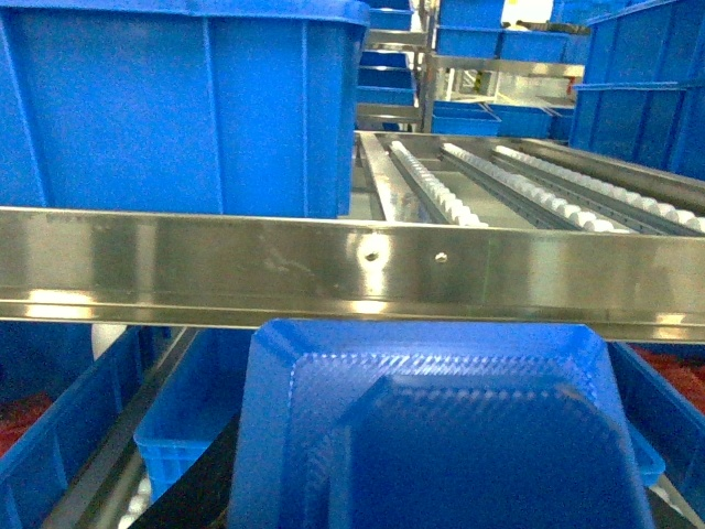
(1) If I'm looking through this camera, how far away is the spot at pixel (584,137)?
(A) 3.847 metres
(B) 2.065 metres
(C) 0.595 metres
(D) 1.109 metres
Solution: D
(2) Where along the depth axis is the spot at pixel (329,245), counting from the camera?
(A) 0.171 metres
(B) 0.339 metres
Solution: B
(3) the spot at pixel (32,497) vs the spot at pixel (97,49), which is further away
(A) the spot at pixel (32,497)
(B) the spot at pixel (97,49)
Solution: A
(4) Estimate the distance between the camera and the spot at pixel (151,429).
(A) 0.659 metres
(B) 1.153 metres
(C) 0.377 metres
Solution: A
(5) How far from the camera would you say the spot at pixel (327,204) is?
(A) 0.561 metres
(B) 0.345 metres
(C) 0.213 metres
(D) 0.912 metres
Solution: B
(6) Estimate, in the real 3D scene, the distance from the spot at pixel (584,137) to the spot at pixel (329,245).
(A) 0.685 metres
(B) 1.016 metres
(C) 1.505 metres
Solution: B
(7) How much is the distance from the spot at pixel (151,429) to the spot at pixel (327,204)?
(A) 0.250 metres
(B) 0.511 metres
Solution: B
